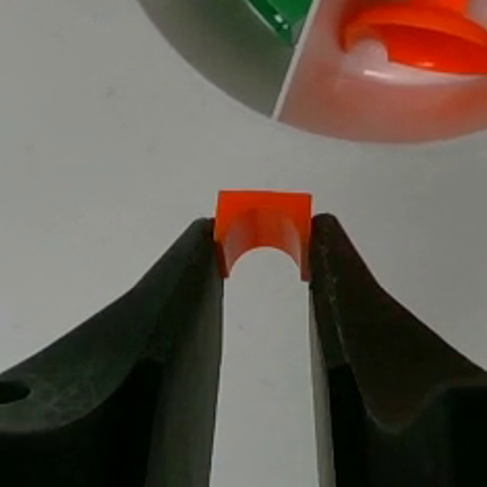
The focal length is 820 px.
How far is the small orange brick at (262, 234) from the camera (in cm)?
14.4
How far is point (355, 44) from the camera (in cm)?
25.3
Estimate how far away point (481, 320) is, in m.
0.31
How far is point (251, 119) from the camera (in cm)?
31.4
